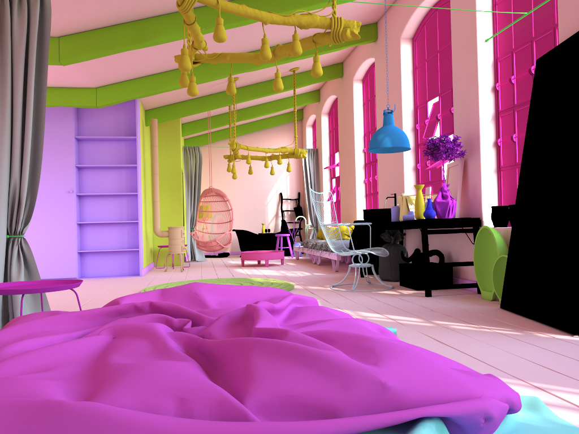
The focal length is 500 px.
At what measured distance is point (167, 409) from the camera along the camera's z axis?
1172mm

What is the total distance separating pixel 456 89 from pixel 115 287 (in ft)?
16.6

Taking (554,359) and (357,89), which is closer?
(554,359)

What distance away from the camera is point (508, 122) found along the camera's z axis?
5.24m

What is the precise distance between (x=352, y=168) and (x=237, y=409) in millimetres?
8907

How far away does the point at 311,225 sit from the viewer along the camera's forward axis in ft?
41.1

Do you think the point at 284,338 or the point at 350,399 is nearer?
the point at 350,399

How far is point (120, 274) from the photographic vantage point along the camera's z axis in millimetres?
8544

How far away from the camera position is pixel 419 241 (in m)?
6.95

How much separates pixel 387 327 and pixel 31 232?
6557 mm

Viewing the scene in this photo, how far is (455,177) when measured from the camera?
19.0 feet

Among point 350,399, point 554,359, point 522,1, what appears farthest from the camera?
point 522,1

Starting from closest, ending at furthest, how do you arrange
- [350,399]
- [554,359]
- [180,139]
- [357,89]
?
1. [350,399]
2. [554,359]
3. [357,89]
4. [180,139]

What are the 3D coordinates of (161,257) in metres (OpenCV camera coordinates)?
(-2.69, 0.73, 10.58)

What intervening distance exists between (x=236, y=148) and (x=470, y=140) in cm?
467

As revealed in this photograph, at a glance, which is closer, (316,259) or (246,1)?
(246,1)

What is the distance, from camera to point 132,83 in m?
7.62

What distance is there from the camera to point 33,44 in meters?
3.84

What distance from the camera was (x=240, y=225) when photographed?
1413 cm

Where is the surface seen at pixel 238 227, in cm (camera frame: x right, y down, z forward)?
(-144, 13, 1411)

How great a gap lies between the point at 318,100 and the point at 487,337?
32.0 feet

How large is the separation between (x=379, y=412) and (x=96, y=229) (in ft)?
26.2

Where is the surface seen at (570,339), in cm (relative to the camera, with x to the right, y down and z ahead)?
(181, 75, 322)
